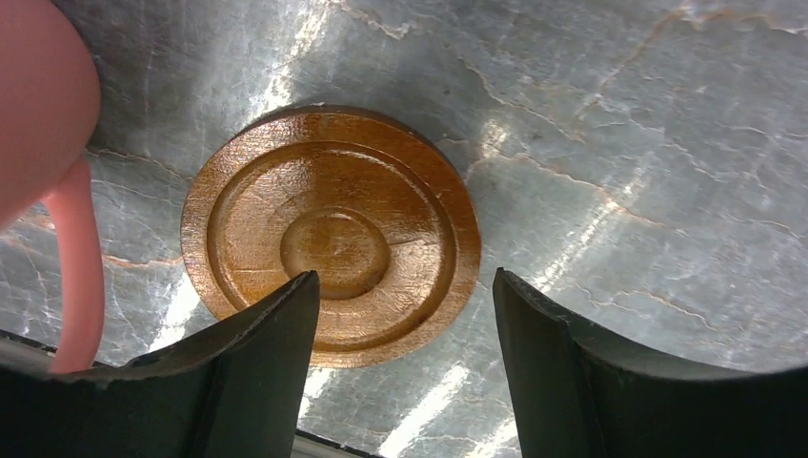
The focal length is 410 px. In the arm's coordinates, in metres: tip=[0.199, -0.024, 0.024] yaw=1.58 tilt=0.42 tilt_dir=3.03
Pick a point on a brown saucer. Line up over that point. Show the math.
Brown saucer: pixel (327, 195)
Where the gripper would land: (404, 266)
Error right in the image ~ -0.027 m
Error up in the image ~ 0.030 m
Image right, in the arm's axes = (cos(yaw), sin(yaw)) = (cos(1.58), sin(1.58)) = (-0.009, 1.000)
Image up, in the arm's axes = (-sin(yaw), cos(yaw)) = (-1.000, -0.009)
Move = error right * image right + error up * image up = -0.027 * (-0.009, 1.000) + 0.030 * (-1.000, -0.009) = (-0.030, -0.027) m
New position = tip + move = (0.199, -0.024) + (-0.030, -0.027) = (0.169, -0.051) m
Length of the move = sqrt((-0.030)**2 + (-0.027)**2) = 0.040 m
Lined up already (within 0.02 m)? 0.040 >= 0.02, so no
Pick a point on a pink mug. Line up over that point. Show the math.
Pink mug: pixel (49, 76)
Where the gripper would land: (404, 266)
Error right in the image ~ -0.089 m
Error up in the image ~ 0.072 m
Image right, in the arm's axes = (cos(yaw), sin(yaw)) = (cos(1.58), sin(1.58)) = (-0.009, 1.000)
Image up, in the arm's axes = (-sin(yaw), cos(yaw)) = (-1.000, -0.009)
Move = error right * image right + error up * image up = -0.089 * (-0.009, 1.000) + 0.072 * (-1.000, -0.009) = (-0.071, -0.090) m
New position = tip + move = (0.199, -0.024) + (-0.071, -0.090) = (0.128, -0.114) m
Length of the move = sqrt((-0.071)**2 + (-0.090)**2) = 0.115 m
Lined up already (within 0.02 m)? 0.115 >= 0.02, so no
